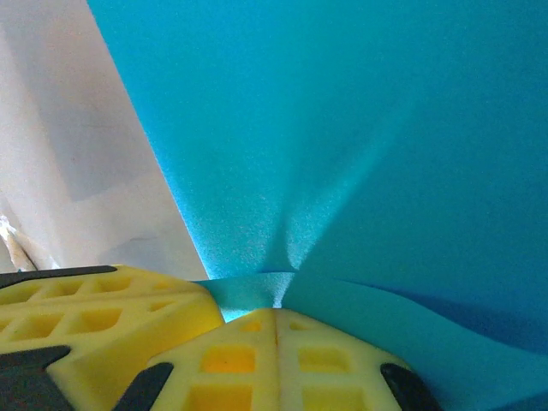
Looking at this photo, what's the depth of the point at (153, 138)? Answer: ~3.8 in
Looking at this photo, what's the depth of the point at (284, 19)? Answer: ~2.1 in
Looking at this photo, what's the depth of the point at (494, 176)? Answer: ~1.7 in
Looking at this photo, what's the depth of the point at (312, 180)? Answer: ~2.5 in
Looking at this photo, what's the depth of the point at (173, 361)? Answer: ~2.5 in
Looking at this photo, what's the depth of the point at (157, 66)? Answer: ~3.2 in
